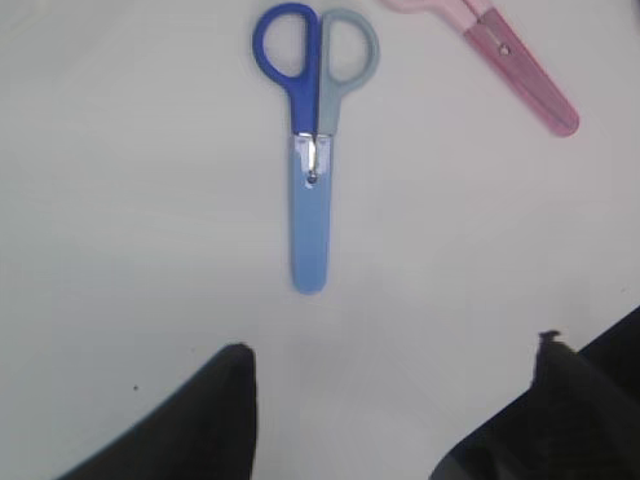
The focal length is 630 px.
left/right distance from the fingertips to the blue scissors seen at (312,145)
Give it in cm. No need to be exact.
3 cm left, more or less.
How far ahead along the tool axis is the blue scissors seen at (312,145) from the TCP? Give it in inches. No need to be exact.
About 6 in.
